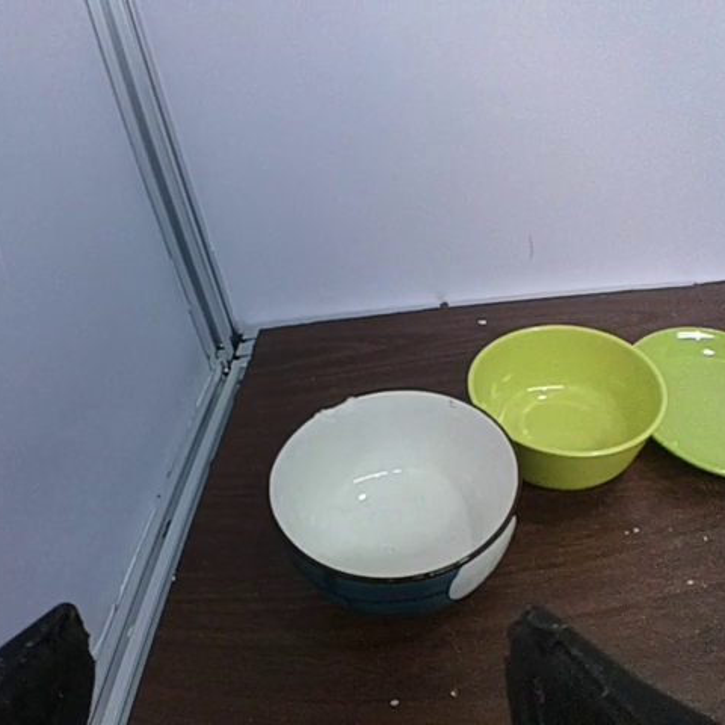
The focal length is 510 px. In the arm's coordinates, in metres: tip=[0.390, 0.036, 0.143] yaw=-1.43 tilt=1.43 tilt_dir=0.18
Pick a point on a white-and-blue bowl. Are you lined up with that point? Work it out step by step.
White-and-blue bowl: pixel (396, 484)
Where the gripper would land if it went straight down: below the image
Error right in the image ~ 0.029 m
Error up in the image ~ 0.136 m
Image right, in the arm's axes = (cos(yaw), sin(yaw)) = (cos(-1.43), sin(-1.43)) = (0.140, -0.990)
Image up, in the arm's axes = (-sin(yaw), cos(yaw)) = (0.990, 0.140)
Move = error right * image right + error up * image up = 0.029 * (0.140, -0.990) + 0.136 * (0.990, 0.140) = (0.139, -0.010) m
Target = tip + move = (0.390, 0.036) + (0.139, -0.010) = (0.529, 0.026) m
Distance to move = sqrt(0.139**2 + (-0.010)**2) = 0.139 m
Lined up (within 0.02 m)? 0.139 >= 0.02, so no
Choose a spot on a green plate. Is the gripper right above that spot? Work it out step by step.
Green plate: pixel (712, 369)
Where the gripper would land if it went straight down: below the image
Error right in the image ~ 0.286 m
Error up in the image ~ 0.200 m
Image right, in the arm's axes = (cos(yaw), sin(yaw)) = (cos(-1.43), sin(-1.43)) = (0.140, -0.990)
Image up, in the arm's axes = (-sin(yaw), cos(yaw)) = (0.990, 0.140)
Move = error right * image right + error up * image up = 0.286 * (0.140, -0.990) + 0.200 * (0.990, 0.140) = (0.238, -0.255) m
Target = tip + move = (0.390, 0.036) + (0.238, -0.255) = (0.628, -0.219) m
Distance to move = sqrt(0.238**2 + (-0.255)**2) = 0.349 m
Lined up (within 0.02 m)? 0.349 >= 0.02, so no
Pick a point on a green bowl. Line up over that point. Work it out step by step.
Green bowl: pixel (574, 393)
Where the gripper would land if it went straight down: below the image
Error right in the image ~ 0.155 m
Error up in the image ~ 0.190 m
Image right, in the arm's axes = (cos(yaw), sin(yaw)) = (cos(-1.43), sin(-1.43)) = (0.140, -0.990)
Image up, in the arm's axes = (-sin(yaw), cos(yaw)) = (0.990, 0.140)
Move = error right * image right + error up * image up = 0.155 * (0.140, -0.990) + 0.190 * (0.990, 0.140) = (0.210, -0.127) m
Target = tip + move = (0.390, 0.036) + (0.210, -0.127) = (0.600, -0.091) m
Distance to move = sqrt(0.210**2 + (-0.127)**2) = 0.245 m
Lined up to begin with (within 0.02 m)? 0.245 >= 0.02, so no
